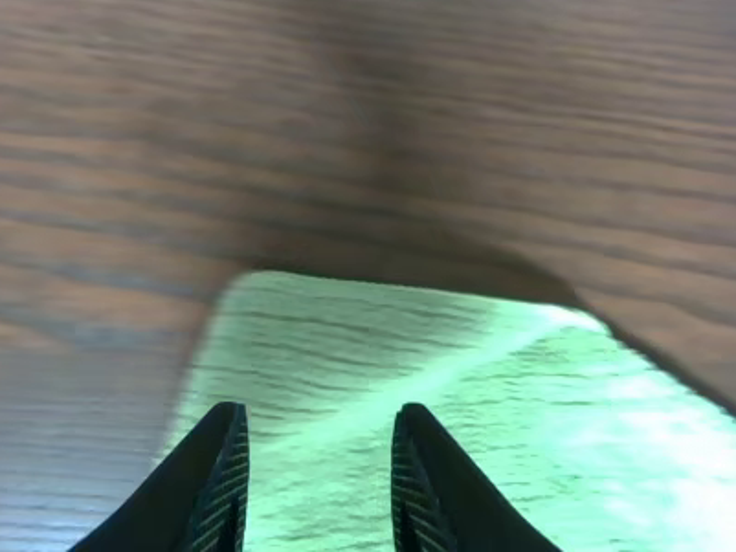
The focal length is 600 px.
### Which side would I find the lime-green cloth at <623, 461> on relative to my fingers, left or right?
right

### Teleop check — nudging the hand 10 cm forward, would it still be short of the lime-green cloth at <623, 461>? Write 1 for yes and 0 for no.
0

